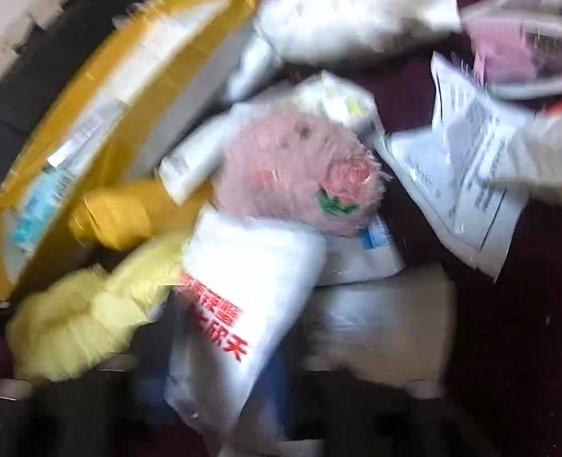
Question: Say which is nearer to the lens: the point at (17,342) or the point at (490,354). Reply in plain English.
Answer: Going with the point at (490,354).

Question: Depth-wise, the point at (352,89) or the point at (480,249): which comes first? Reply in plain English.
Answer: The point at (480,249) is closer to the camera.

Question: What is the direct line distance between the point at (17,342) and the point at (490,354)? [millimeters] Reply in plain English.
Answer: Just about 219 millimetres.

